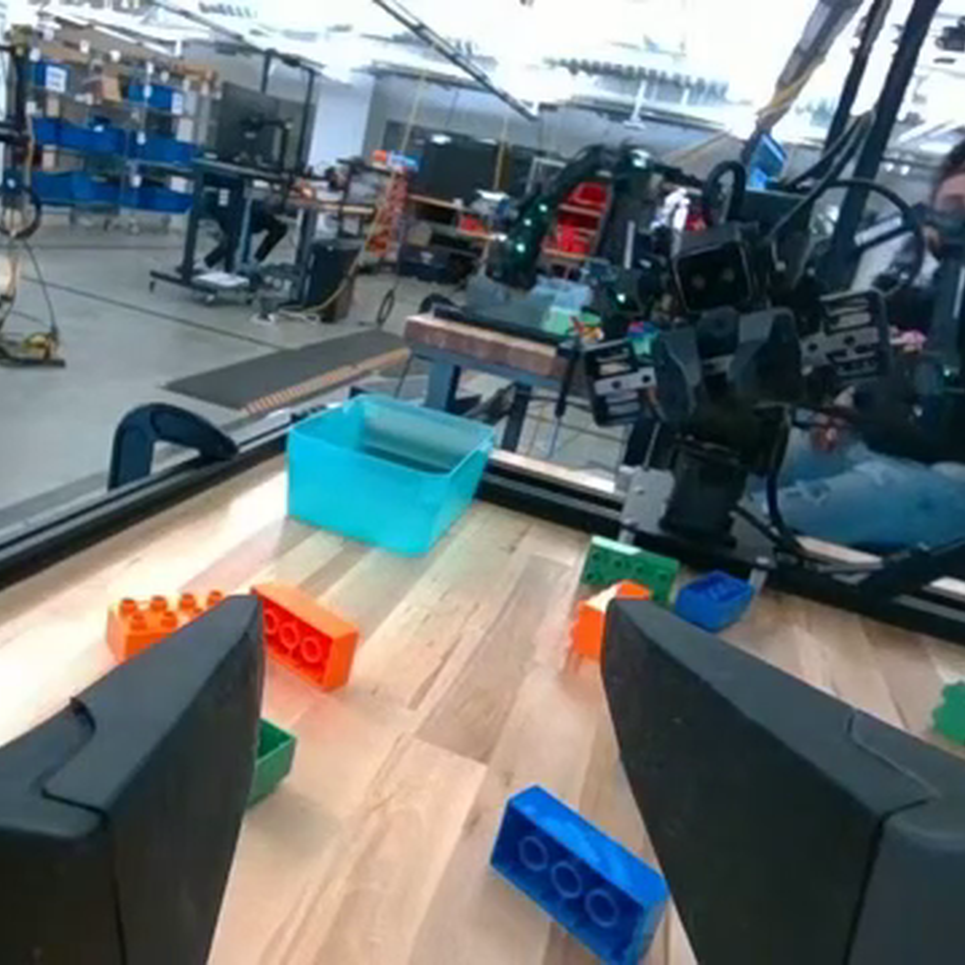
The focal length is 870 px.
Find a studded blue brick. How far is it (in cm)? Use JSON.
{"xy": [714, 601], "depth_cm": 61.0}
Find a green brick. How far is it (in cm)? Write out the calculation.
Position in the image: (617, 561)
Edge pixels: (588, 558), (674, 582)
Apparent span = sqrt((674 - 588)^2 + (582 - 558)^2) = 89 px
Real span: about 6.4 cm
Distance = focal length * real span / apparent span = 870 * 6.4 / 89 = 62.6 cm
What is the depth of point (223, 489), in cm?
68.2
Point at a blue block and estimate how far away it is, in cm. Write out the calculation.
Position in the image: (564, 861)
Edge pixels: (548, 913), (607, 840)
Apparent span = sqrt((607 - 548)^2 + (913 - 840)^2) = 94 px
Real span: about 3.7 cm
Distance = focal length * real span / apparent span = 870 * 3.7 / 94 = 34.2 cm
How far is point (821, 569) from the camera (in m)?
0.701
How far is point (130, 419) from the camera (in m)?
0.705
